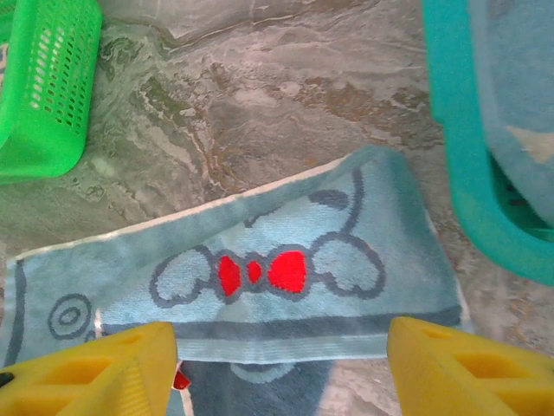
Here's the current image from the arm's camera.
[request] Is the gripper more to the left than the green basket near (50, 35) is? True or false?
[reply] False
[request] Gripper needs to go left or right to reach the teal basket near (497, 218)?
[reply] Right
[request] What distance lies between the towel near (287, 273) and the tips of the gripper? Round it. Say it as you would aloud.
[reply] Thirteen centimetres
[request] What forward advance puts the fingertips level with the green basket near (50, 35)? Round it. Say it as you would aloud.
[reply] Twenty-four centimetres
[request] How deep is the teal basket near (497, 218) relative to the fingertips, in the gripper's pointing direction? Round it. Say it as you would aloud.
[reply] Three centimetres
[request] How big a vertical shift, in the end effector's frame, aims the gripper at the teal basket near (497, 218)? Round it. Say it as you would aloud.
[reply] Two centimetres up
